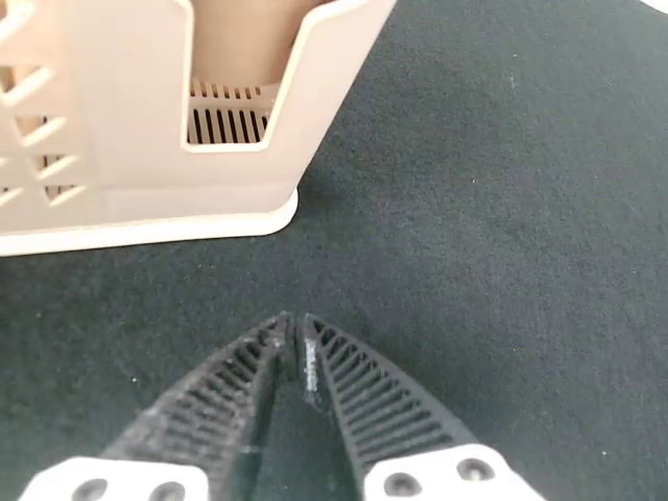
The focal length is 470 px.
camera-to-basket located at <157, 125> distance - 11.6 cm
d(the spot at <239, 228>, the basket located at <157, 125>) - 6.2 cm
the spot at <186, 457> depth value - 8.0 cm
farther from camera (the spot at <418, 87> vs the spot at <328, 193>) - the spot at <418, 87>
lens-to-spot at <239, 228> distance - 17.3 cm
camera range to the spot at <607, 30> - 28.8 cm
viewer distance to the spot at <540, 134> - 23.9 cm
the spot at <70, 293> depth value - 15.3 cm
